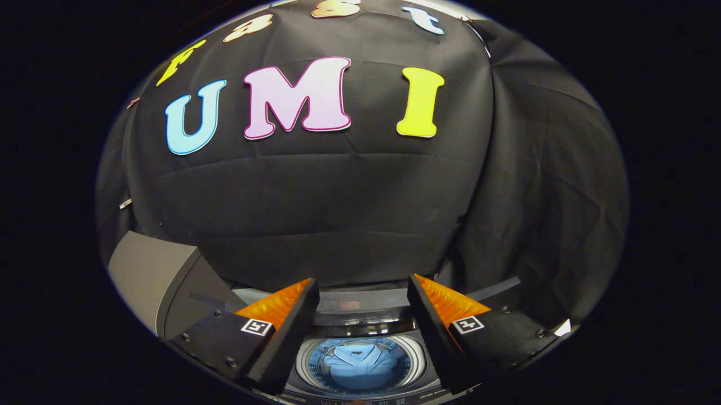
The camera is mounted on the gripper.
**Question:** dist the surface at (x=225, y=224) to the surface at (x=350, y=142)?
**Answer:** 63.6 cm

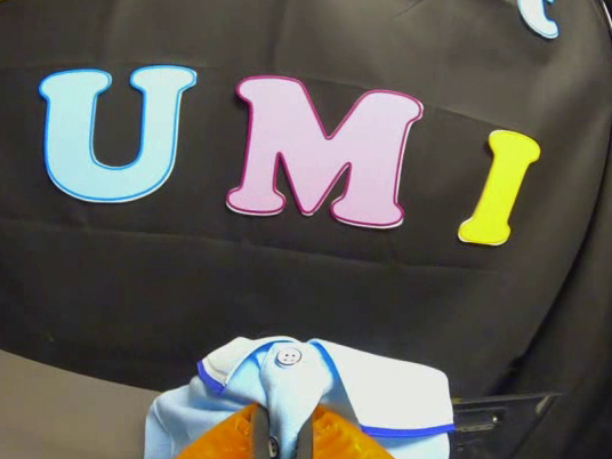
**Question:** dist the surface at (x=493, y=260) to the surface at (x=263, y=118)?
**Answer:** 63.6 cm

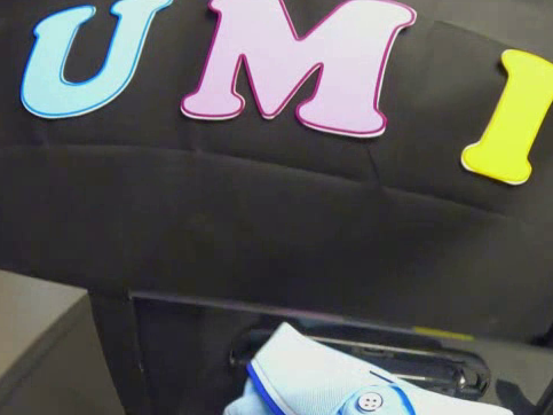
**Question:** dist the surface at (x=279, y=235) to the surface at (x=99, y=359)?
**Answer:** 47.4 cm

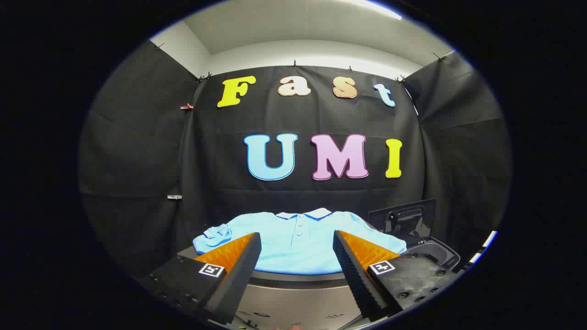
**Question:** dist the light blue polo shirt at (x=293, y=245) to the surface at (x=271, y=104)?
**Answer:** 92.7 cm

